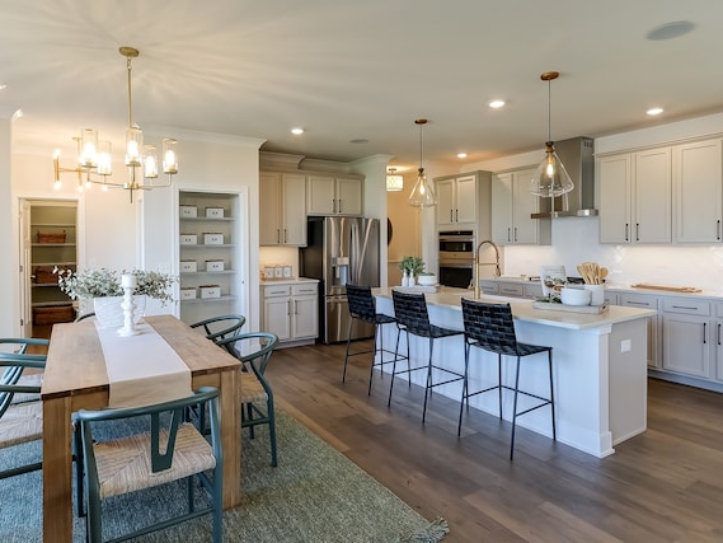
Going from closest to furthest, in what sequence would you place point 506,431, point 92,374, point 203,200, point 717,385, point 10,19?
point 92,374, point 10,19, point 506,431, point 717,385, point 203,200

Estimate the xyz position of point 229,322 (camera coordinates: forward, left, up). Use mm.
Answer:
(5767, 1645, -631)

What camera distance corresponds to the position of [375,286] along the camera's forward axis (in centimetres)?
672

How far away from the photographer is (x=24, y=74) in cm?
339

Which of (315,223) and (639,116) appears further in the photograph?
(315,223)

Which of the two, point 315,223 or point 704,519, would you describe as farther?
point 315,223

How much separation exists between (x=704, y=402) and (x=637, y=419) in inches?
50.0

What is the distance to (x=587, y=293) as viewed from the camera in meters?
3.41

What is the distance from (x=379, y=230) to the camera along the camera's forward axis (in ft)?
22.0

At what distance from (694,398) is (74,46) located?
557 centimetres

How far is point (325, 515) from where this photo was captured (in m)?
2.35

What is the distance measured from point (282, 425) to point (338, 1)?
280 centimetres

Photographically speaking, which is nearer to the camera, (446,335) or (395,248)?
(446,335)

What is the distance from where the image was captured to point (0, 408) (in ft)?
6.85

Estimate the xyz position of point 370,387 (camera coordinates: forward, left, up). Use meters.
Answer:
(4.30, -0.08, -1.06)

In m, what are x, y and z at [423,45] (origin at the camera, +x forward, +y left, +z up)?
(2.99, -0.39, 1.44)

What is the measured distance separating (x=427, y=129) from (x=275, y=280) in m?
2.74

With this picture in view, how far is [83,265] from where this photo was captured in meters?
6.31

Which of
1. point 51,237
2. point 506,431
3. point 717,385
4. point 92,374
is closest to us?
point 92,374

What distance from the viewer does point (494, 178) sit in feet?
21.7

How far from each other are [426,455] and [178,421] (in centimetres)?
174

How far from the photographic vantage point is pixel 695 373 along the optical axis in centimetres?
447

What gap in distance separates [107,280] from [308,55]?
6.52 feet
